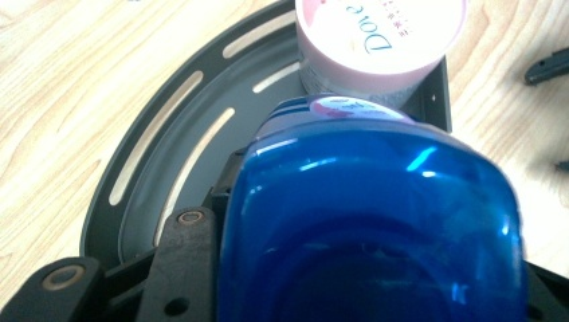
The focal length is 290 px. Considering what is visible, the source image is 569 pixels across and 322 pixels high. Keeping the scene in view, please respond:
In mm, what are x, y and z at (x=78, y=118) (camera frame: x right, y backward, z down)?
(-171, -239, -35)

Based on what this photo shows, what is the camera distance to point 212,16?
0.838 feet

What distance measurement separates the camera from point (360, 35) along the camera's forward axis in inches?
6.31

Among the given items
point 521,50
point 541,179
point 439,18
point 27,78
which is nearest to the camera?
point 439,18

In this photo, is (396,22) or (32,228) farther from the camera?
(32,228)

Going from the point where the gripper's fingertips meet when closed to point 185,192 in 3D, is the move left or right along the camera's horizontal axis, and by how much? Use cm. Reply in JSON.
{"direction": "left", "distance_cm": 8.4}

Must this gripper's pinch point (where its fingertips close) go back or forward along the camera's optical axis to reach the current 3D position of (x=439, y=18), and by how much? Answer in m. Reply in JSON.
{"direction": "forward", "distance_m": 0.047}

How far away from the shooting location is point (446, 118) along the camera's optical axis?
0.182m

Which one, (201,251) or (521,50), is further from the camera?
(521,50)

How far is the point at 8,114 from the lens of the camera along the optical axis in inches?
9.62

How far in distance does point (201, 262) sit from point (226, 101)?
0.188m

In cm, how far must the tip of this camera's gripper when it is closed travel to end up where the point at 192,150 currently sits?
13.9

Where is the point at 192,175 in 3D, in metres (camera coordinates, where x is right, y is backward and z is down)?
(-0.070, -0.221, 0.010)

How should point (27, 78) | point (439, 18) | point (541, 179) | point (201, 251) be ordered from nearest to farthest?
point (201, 251) → point (439, 18) → point (541, 179) → point (27, 78)

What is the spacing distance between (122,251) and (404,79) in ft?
0.722

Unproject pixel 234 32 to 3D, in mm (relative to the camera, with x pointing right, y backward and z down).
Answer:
(-36, -208, -92)

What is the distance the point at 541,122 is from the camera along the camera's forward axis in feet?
0.710

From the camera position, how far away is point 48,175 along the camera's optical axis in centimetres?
22.9

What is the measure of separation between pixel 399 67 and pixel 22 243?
0.288m

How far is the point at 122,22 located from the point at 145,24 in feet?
0.073

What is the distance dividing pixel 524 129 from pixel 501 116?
1.8 centimetres

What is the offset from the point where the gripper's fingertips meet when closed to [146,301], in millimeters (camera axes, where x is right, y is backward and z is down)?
(-34, 62, 17)

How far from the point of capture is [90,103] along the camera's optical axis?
0.242 meters

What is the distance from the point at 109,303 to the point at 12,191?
24.2 centimetres

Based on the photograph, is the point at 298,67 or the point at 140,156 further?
the point at 298,67

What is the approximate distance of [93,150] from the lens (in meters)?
0.232

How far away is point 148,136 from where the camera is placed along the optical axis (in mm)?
218
